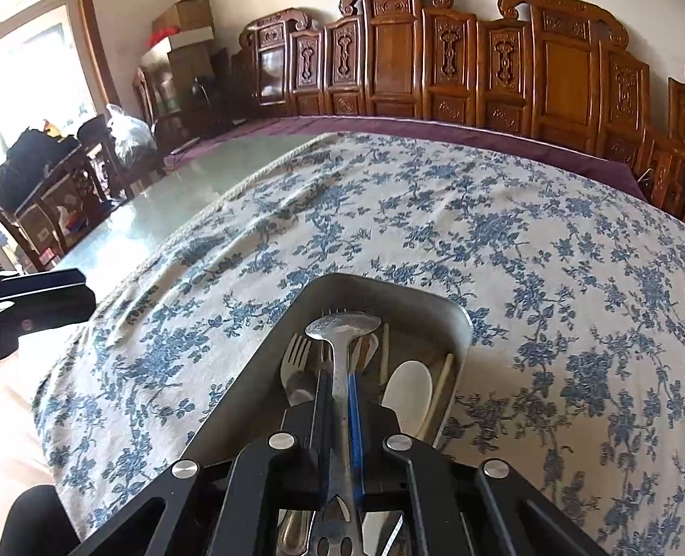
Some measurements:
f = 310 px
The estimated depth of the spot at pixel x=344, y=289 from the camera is 236 mm.
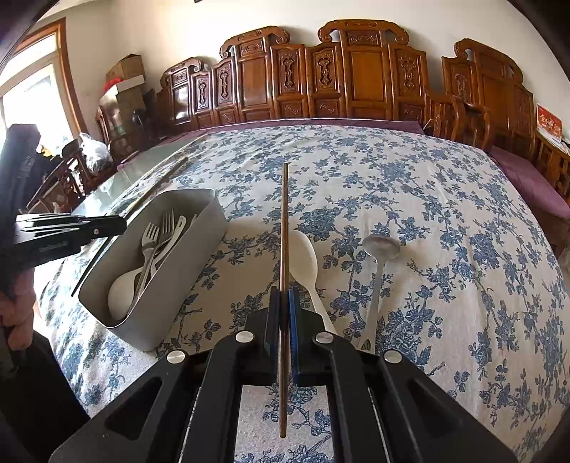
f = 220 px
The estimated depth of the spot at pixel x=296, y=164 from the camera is 409 mm.
